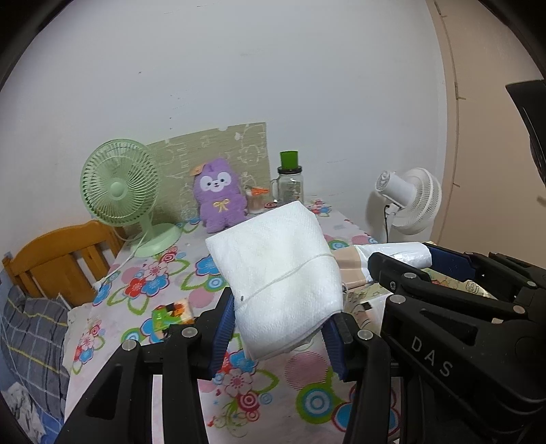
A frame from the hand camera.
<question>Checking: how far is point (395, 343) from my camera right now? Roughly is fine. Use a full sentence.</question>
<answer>In camera coordinates, point (395, 343) has a depth of 6 cm.</answer>
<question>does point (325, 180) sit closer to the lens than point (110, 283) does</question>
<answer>no</answer>
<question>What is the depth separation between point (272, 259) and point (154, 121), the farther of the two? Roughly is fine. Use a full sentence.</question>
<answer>Compared with point (272, 259), point (154, 121) is farther from the lens by 39 cm.</answer>
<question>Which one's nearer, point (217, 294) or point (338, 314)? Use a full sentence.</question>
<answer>Of point (217, 294) and point (338, 314), the camera is closer to point (338, 314).</answer>
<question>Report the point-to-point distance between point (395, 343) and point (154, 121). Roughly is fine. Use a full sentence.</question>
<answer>The Euclidean distance from point (395, 343) to point (154, 121) measures 72 cm.</answer>
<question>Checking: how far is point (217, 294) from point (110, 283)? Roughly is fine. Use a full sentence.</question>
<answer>Between point (217, 294) and point (110, 283), the distance is 31 cm.</answer>
